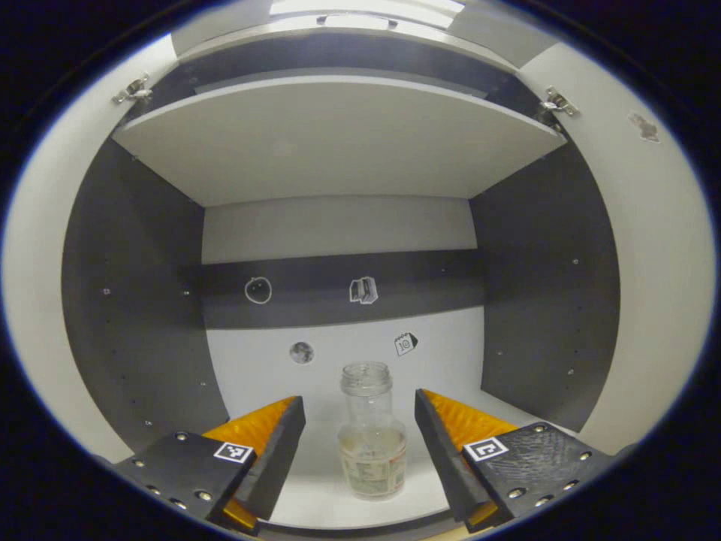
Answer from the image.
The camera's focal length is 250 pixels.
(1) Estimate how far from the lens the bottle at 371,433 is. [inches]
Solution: About 6.1 inches.
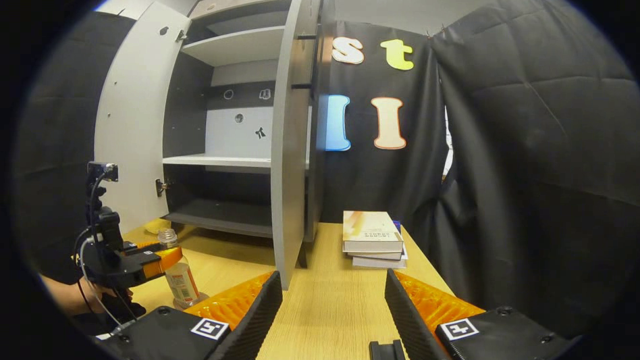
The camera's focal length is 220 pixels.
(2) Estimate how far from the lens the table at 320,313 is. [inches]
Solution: About 16.0 inches.
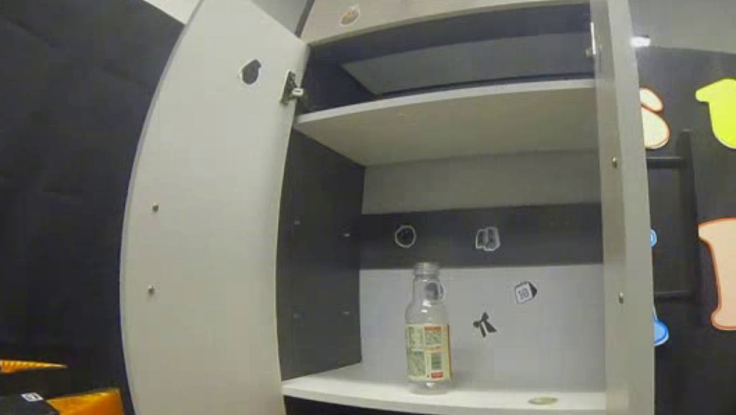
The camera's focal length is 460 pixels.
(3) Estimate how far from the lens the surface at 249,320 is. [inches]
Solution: About 22.3 inches.
